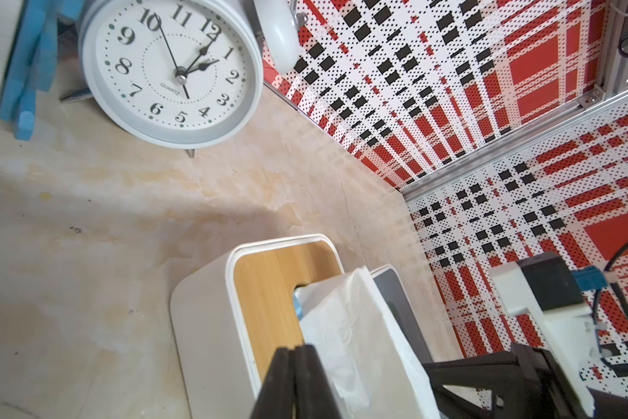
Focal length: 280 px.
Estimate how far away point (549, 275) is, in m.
0.19
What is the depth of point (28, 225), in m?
0.14
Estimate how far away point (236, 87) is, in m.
0.20
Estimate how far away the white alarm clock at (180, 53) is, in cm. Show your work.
Real size: about 12.1 cm
Opposite edges: (80, 56), (298, 50)
Size in pixels = sqrt((298 - 80)^2 + (56 - 50)^2) = 218 px
Distance from the camera = focal length * real size / size in pixels = 280 * 12.1 / 218 = 15.5 cm
